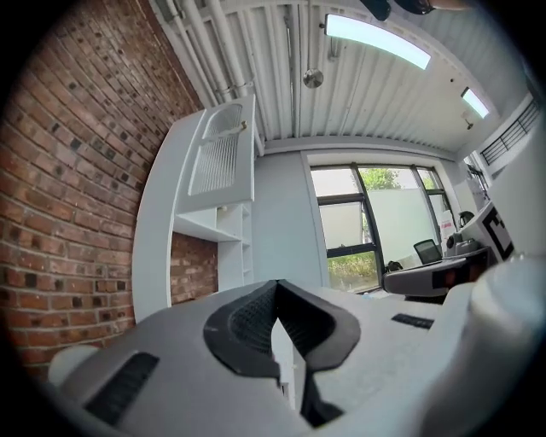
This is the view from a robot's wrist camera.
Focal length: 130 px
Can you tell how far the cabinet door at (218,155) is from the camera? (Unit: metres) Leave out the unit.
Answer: 0.43
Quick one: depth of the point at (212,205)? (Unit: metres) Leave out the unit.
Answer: 0.37
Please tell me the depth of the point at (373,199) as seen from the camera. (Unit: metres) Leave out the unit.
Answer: 2.01
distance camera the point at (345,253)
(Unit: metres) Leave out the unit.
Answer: 1.73
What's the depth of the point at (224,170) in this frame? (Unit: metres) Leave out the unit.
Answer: 0.40
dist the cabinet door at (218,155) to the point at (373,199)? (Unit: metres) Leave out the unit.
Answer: 2.56
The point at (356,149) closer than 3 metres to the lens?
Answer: yes
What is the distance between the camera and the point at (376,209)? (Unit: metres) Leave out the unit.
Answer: 1.95
